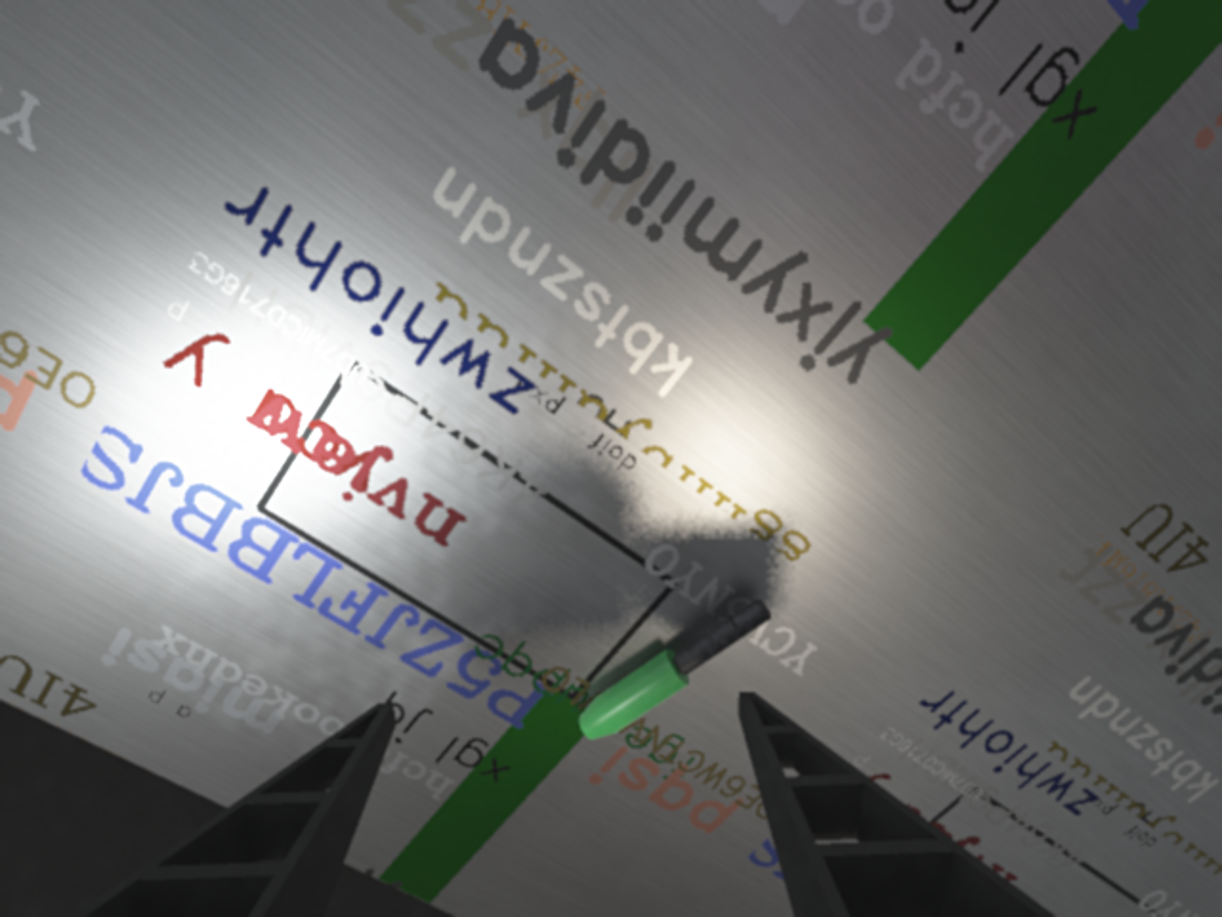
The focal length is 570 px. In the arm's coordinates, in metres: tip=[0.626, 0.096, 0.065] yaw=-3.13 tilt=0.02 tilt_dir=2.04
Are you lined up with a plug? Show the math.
Plug: at (665, 675)
Going straight down, the gripper lands at: (570, 652)
Gap right in the image ≈ 0.026 m
Gap up in the image ≈ 0.000 m
Image right, in the arm's axes = (cos(yaw), sin(yaw)) = (cos(-3.13), sin(-3.13)) = (-1.000, -0.012)
Image up, in the arm's axes = (-sin(yaw), cos(yaw)) = (0.012, -1.000)
Move = gap right × image right + gap up × image up = 0.026 × (-1.000, -0.012) + 0.000 × (0.012, -1.000) = (-0.026, 0.000) m
Target = tip + move = (0.626, 0.096) + (-0.026, 0.000) = (0.600, 0.096) m
Length of the move = √((-0.026)² + 0.000²) = 0.026 m
Lined up (within 0.02 m)? 0.026 ≥ 0.02, so no
